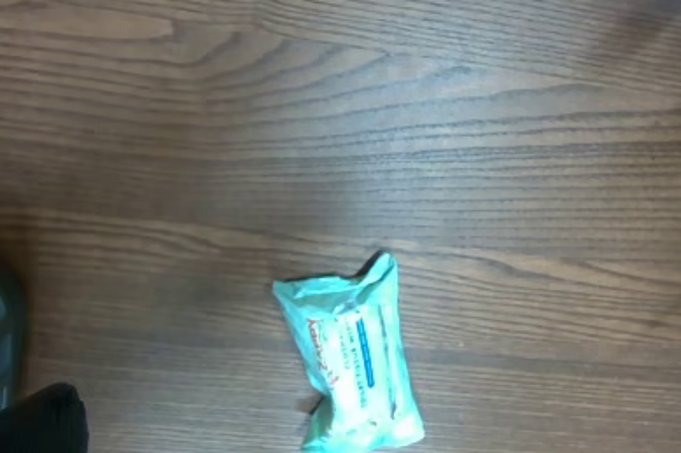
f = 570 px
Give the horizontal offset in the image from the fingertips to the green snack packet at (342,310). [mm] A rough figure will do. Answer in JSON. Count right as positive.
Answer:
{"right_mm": -22}
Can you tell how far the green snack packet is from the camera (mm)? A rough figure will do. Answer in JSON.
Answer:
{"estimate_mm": 349}
